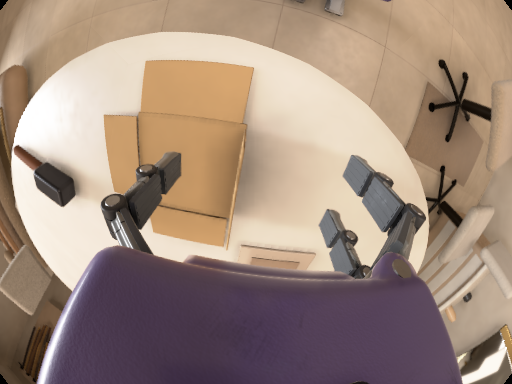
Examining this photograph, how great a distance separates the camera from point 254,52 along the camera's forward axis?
152mm

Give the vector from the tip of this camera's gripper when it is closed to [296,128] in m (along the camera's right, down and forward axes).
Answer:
(0.040, -0.058, 0.045)

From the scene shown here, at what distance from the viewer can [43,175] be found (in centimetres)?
17.7

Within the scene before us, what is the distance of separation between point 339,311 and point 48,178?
40.5cm

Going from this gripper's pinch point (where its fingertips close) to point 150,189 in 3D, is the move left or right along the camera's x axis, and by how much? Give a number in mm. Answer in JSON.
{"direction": "left", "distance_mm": 63}

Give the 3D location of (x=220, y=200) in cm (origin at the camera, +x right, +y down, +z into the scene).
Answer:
(-4.6, 1.1, 24.0)

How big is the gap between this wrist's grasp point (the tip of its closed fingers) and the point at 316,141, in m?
0.10

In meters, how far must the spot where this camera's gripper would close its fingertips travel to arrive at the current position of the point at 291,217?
0.13

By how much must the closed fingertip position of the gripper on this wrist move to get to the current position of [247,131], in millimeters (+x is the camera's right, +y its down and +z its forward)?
(-13, -54, 48)

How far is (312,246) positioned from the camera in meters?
0.29

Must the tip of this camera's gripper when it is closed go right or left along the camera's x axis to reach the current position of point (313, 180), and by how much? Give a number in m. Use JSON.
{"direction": "right", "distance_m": 0.067}

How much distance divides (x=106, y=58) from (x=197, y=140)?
0.17 meters

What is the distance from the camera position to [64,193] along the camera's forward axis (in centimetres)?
20.2

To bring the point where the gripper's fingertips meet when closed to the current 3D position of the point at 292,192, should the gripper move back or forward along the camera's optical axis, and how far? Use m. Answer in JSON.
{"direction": "forward", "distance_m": 0.089}

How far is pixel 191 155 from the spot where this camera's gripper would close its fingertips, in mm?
103

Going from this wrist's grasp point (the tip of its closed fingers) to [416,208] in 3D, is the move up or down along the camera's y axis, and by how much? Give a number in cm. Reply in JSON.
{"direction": "down", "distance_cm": 1.9}

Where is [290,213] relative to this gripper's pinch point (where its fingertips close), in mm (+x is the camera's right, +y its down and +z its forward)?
(43, 40, 108)

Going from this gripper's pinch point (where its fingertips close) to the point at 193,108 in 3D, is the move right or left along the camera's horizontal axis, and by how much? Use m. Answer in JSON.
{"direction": "left", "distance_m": 0.069}

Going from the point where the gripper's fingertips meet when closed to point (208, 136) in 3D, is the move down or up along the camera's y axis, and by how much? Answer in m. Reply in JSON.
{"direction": "up", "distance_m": 0.050}

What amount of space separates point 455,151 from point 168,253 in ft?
6.57
